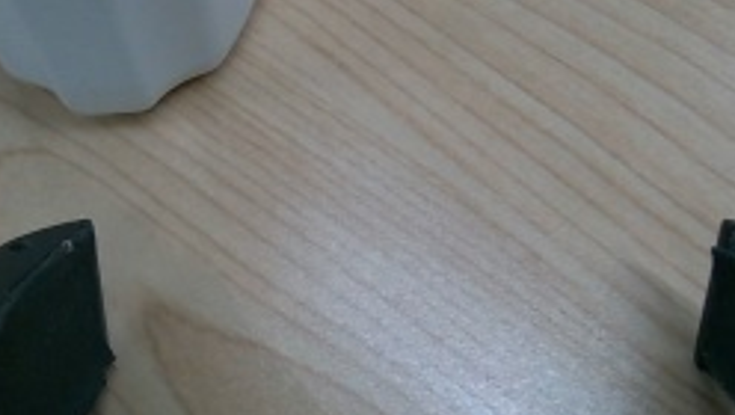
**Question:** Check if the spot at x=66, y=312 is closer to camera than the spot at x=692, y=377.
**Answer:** yep

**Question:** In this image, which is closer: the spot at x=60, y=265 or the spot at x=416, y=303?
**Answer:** the spot at x=60, y=265

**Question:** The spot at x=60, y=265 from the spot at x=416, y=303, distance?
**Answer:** 5.3 cm

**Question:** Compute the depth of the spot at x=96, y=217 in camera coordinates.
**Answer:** 10.8 cm

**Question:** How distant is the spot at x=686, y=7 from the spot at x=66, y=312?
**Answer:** 12.8 cm

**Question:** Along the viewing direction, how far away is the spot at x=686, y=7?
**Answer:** 13.3 cm

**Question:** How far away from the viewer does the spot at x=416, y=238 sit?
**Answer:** 10.8 cm

